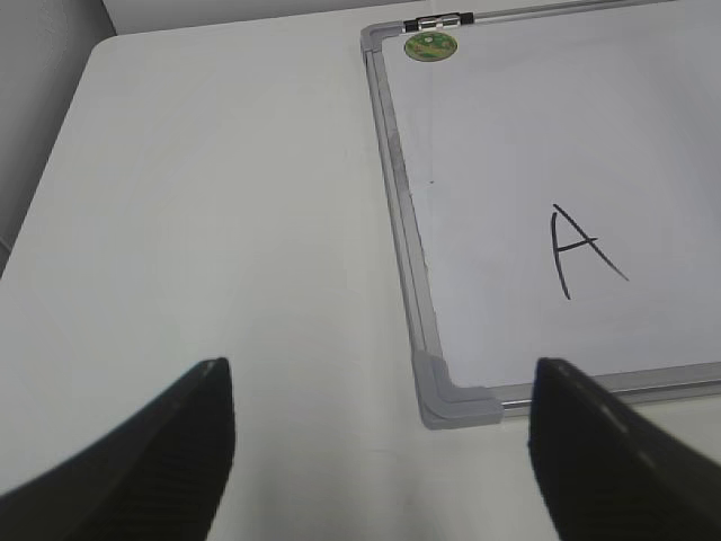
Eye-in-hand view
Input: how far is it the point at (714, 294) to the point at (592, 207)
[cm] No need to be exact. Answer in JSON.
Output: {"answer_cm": 10}
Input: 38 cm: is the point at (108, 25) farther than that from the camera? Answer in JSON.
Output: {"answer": true}
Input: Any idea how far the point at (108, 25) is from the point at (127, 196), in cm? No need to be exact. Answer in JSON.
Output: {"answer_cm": 38}
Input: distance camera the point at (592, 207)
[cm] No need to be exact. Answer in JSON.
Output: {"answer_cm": 43}
